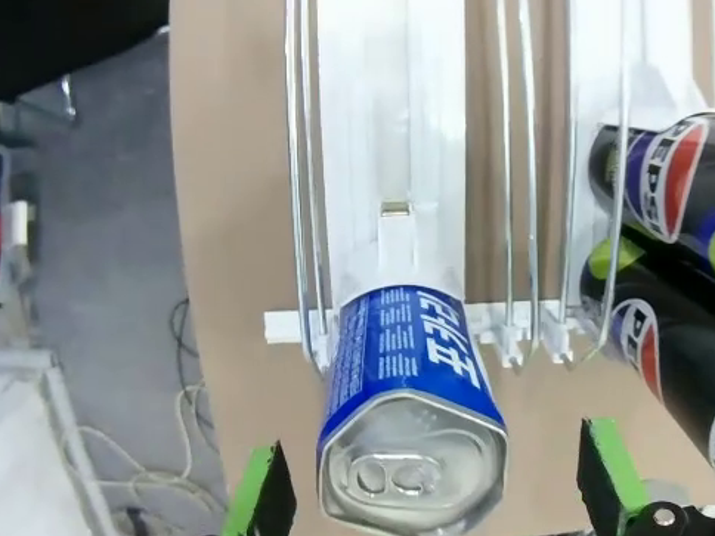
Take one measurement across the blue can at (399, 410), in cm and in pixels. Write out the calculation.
Physical size ≈ 4.6 cm
Endpoints: (329, 400), (504, 426)
Size in pixels = √((504 - 329)² + (426 - 400)²) = 177 px
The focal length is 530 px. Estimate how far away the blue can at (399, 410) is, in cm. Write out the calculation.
Depth = focal length · physical size / size in pixels = 530 · 4.6 / 177 = 13.8 cm
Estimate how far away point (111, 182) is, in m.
1.128
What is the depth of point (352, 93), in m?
0.228
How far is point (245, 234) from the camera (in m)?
0.251
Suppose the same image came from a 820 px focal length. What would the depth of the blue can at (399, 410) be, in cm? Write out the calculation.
Depth = focal length · physical size / size in pixels = 820 · 4.6 / 177 = 21.3 cm
